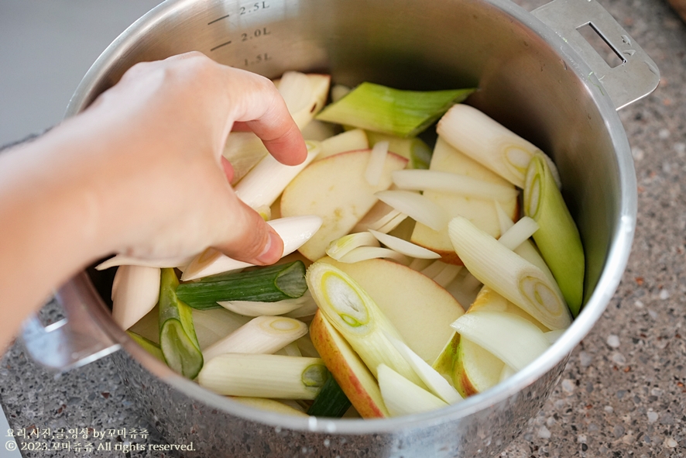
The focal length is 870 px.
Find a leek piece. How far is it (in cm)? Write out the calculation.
Position in the image: (556, 232)
Edge pixels: (534, 156), (577, 314)
Apparent span = √((577 − 534)² + (314 − 156)²) = 164 px
Physical span ≈ 6.3 cm
Depth = focal length × physical span / apparent span = 870 × 6.3 / 164 = 33.4 cm
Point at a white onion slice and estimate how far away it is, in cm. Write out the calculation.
Position in the image: (452, 184)
Edge pixels: (392, 175), (517, 194)
Apparent span = √((517 − 392)² + (194 − 175)²) = 126 px
Physical span ≈ 5.2 cm
Depth = focal length × physical span / apparent span = 870 × 5.2 / 126 = 35.9 cm
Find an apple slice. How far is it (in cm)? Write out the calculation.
Position in the image: (408, 302)
Edge pixels: (326, 257), (450, 338)
Apparent span = √((450 − 326)² + (338 − 257)²) = 148 px
Physical span ≈ 5.6 cm
Depth = focal length × physical span / apparent span = 870 × 5.6 / 148 = 32.9 cm
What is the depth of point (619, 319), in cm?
36.1
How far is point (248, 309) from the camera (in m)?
0.326
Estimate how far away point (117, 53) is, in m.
0.316
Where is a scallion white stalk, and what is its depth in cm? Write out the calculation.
Position in the image: (282, 227)
Edge pixels: (181, 277), (320, 221)
Apparent span = √((320 − 181)² + (277 − 221)²) = 150 px
Physical span ≈ 5.6 cm
Depth = focal length × physical span / apparent span = 870 × 5.6 / 150 = 32.5 cm
